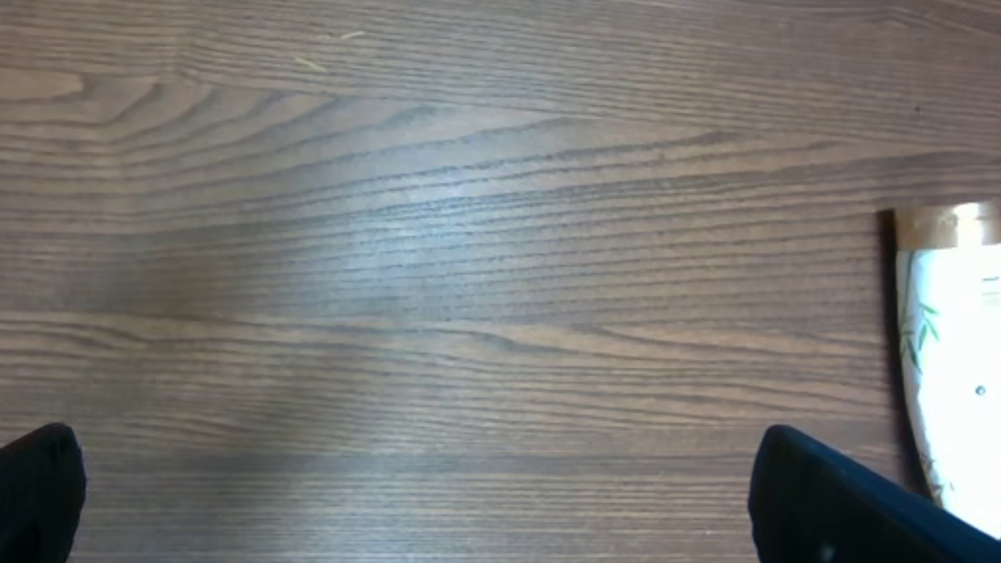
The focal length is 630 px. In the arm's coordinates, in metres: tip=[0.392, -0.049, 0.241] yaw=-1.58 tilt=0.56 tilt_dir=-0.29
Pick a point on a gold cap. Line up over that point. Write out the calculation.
Gold cap: at (961, 225)
Where the gripper would land: (329, 337)
Error right in the picture: about 0.352 m
Error up in the picture: about 0.063 m
Picture right, in the arm's axes = (cos(yaw), sin(yaw)) = (cos(-1.58), sin(-1.58)) = (-0.009, -1.000)
Picture up, in the arm's axes = (-sin(yaw), cos(yaw)) = (1.000, -0.009)
Move = error right * picture right + error up * picture up = 0.352 * (-0.009, -1.000) + 0.063 * (1.000, -0.009) = (0.060, -0.353) m
Goal = tip + move = (0.392, -0.049) + (0.060, -0.353) = (0.452, -0.402) m
Distance to move = sqrt(0.060^2 + (-0.353)^2) = 0.358 m
Already lined up (within 0.02 m)? 0.358 >= 0.02, so no
